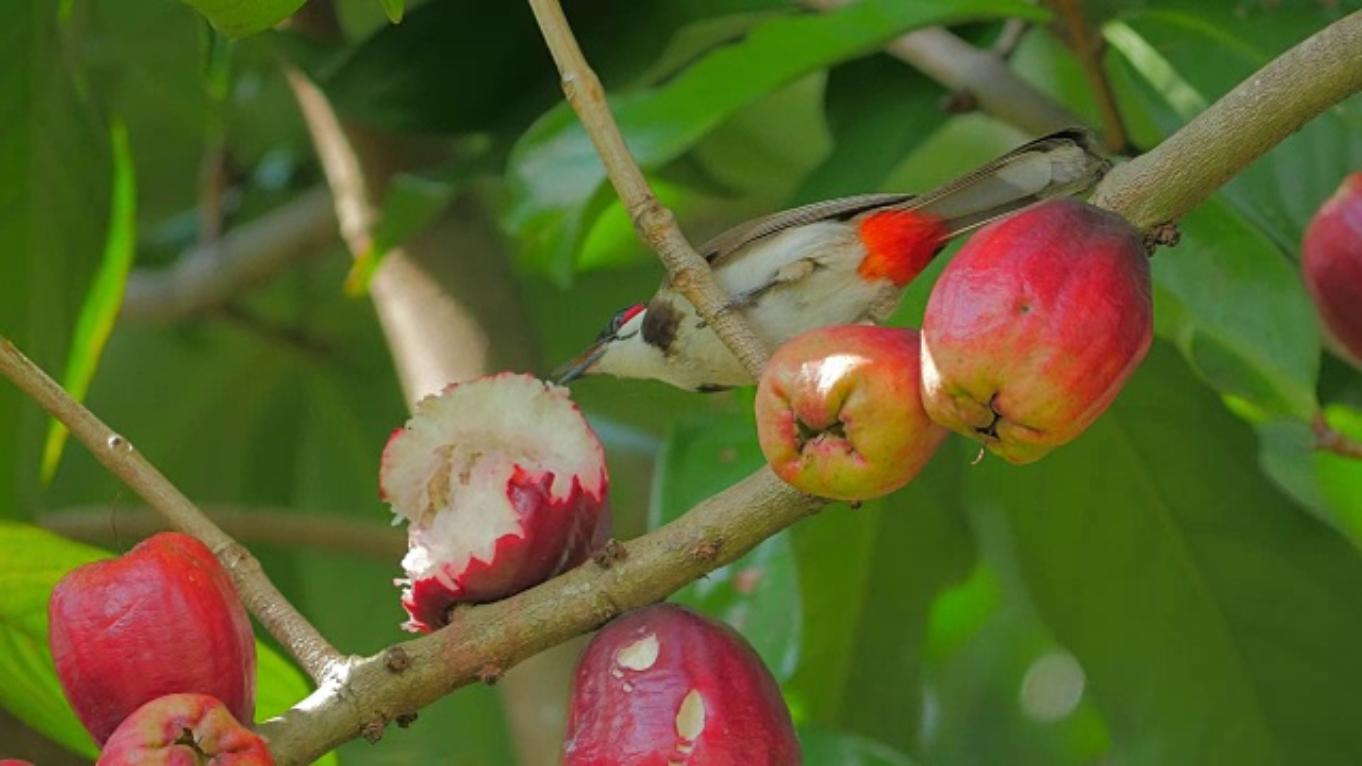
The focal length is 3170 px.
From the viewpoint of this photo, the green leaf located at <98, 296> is 124 cm away.
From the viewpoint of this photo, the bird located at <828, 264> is 96 cm away.
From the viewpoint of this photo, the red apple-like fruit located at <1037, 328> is 78 cm away.
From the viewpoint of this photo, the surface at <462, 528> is 85 cm away.
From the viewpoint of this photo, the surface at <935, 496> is 127 cm away.
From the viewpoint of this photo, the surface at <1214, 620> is 123 cm away.
